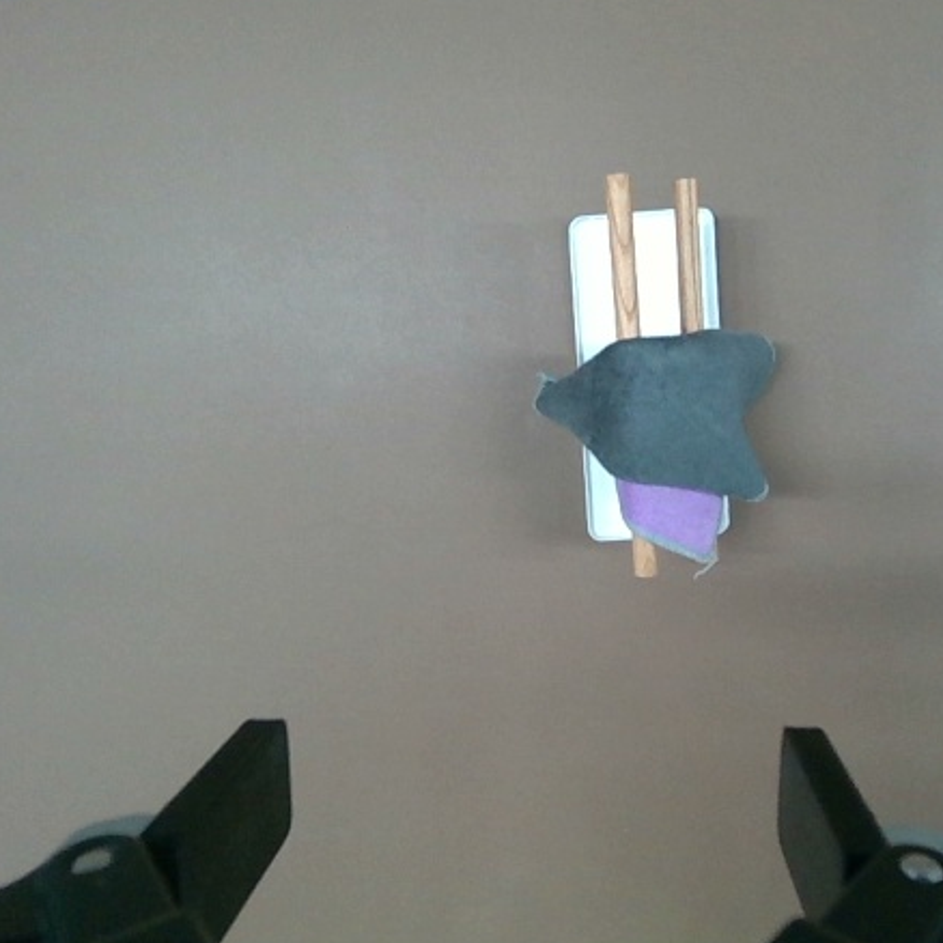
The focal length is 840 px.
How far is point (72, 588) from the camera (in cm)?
65.8
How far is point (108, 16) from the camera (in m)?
0.614
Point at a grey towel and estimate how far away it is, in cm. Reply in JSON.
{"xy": [657, 405], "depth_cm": 48.8}
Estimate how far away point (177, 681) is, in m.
0.663
